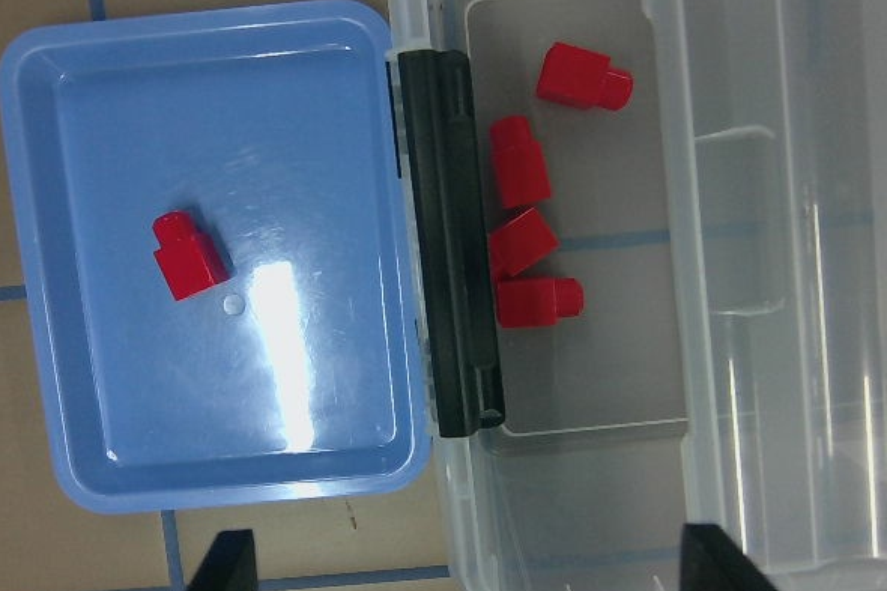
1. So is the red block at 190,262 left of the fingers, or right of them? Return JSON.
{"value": "left"}
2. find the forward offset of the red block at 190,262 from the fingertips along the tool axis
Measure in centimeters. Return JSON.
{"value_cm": 31}
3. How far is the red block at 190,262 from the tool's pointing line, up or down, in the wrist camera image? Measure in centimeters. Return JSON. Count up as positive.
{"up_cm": 4}
